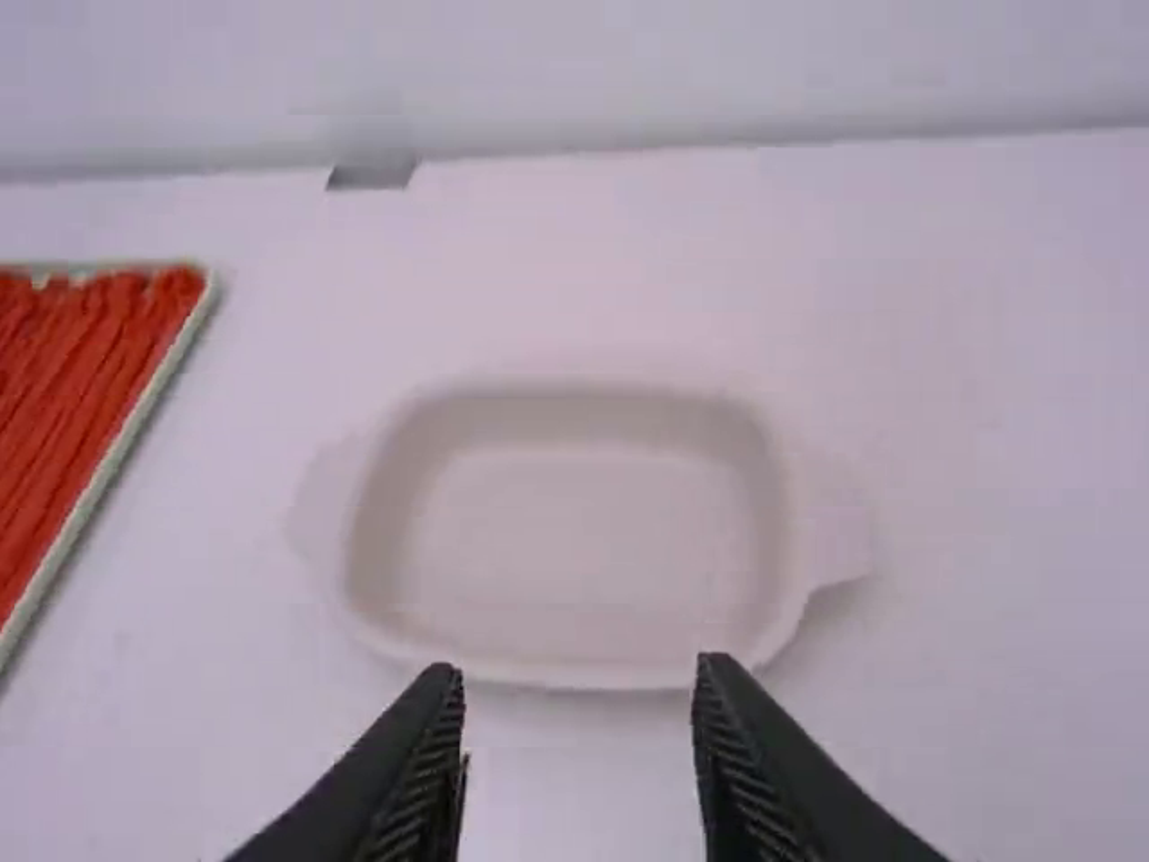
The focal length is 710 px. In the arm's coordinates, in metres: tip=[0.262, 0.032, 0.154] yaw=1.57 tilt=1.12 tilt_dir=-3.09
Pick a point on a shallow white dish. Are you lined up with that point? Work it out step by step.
Shallow white dish: at (568, 534)
Spot straight below the gripper: below the picture
Error right in the picture ≈ -0.026 m
Error up in the picture ≈ 0.138 m
Picture right, in the arm's axes = (cos(yaw), sin(yaw)) = (cos(1.57), sin(1.57)) = (0.001, 1.000)
Picture up, in the arm's axes = (-sin(yaw), cos(yaw)) = (-1.000, 0.001)
Move = error right × picture right + error up × picture up = -0.026 × (0.001, 1.000) + 0.138 × (-1.000, 0.001) = (-0.138, -0.026) m
Target = tip + move = (0.262, 0.032) + (-0.138, -0.026) = (0.124, 0.006) m
Length of the move = √((-0.138)² + (-0.026)²) = 0.140 m
Lined up (within 0.02 m)? 0.140 ≥ 0.02, so no
